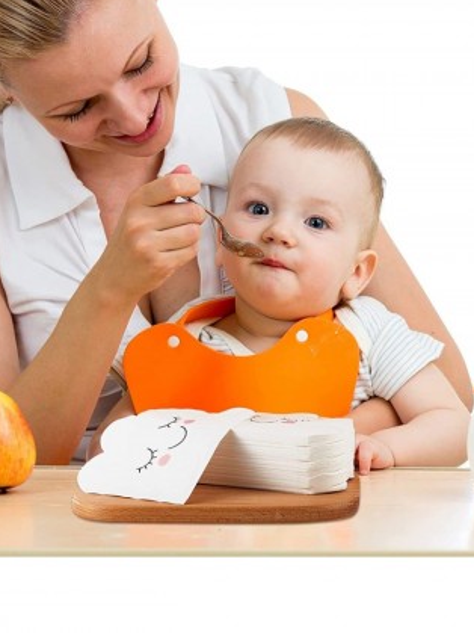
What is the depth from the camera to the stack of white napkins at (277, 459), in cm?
171.7
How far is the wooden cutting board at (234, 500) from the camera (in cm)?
167.0
